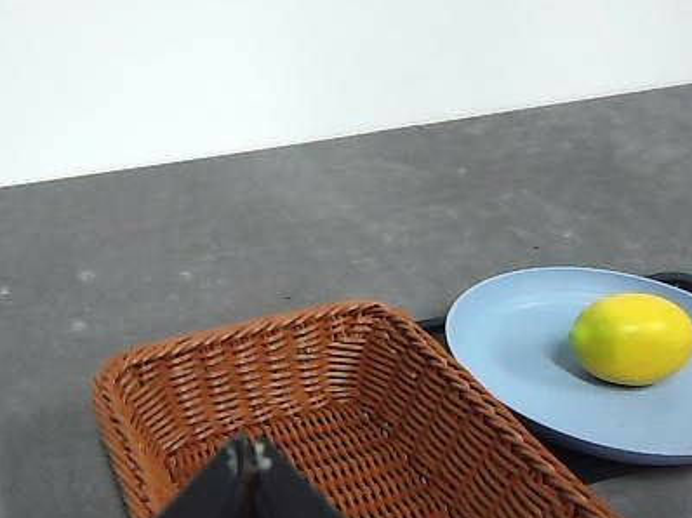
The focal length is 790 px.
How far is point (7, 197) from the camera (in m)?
0.768
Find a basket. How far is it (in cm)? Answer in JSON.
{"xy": [348, 407], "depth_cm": 49.1}
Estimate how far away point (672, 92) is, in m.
0.986
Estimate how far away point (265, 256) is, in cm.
66.9
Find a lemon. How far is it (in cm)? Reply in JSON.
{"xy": [632, 338], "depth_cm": 48.1}
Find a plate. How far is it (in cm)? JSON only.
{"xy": [513, 341], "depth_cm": 55.2}
